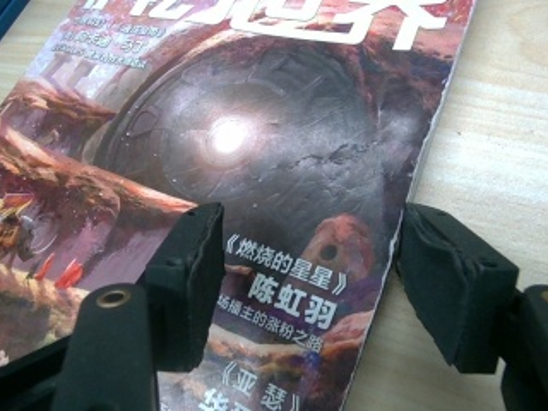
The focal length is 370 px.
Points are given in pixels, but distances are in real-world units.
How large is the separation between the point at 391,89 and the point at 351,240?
0.050 m

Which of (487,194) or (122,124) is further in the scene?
(122,124)

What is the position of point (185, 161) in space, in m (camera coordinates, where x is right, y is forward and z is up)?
(-0.029, 0.122, 0.014)

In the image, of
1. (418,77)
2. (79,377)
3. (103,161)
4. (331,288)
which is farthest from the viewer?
(103,161)

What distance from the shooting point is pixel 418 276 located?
8.3cm

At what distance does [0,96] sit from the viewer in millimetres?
188

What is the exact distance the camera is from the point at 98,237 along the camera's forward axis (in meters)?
0.116

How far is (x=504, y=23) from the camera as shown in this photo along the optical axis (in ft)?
0.434

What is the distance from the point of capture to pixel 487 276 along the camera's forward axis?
6.4 centimetres

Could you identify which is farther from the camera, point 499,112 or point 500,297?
point 499,112

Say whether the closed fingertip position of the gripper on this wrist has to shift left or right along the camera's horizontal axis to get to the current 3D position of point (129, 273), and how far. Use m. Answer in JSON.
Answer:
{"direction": "left", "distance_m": 0.050}

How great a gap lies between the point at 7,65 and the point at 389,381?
23.1 centimetres

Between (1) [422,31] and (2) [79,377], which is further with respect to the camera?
(1) [422,31]

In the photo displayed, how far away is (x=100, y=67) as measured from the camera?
0.167 metres

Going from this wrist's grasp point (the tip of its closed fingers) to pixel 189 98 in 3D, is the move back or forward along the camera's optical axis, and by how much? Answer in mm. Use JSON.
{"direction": "forward", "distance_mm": 27}

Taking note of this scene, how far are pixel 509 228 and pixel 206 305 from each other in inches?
3.47

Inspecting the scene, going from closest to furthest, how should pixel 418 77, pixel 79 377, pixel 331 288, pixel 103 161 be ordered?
pixel 79 377
pixel 331 288
pixel 418 77
pixel 103 161

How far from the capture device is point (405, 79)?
0.365ft

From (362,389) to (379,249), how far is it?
0.040m

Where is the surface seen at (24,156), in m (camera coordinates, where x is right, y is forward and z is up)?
(-0.101, 0.152, 0.020)

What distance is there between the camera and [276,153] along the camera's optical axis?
0.365 feet

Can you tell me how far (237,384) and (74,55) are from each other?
0.549ft

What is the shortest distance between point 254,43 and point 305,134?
55mm

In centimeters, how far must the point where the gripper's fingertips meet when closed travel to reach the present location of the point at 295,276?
2.3

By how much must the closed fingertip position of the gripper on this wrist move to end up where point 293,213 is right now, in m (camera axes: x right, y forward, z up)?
(-0.005, -0.013, 0.004)

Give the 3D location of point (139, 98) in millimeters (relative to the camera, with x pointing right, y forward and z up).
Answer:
(-54, 149, 43)

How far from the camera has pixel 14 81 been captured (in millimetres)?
190
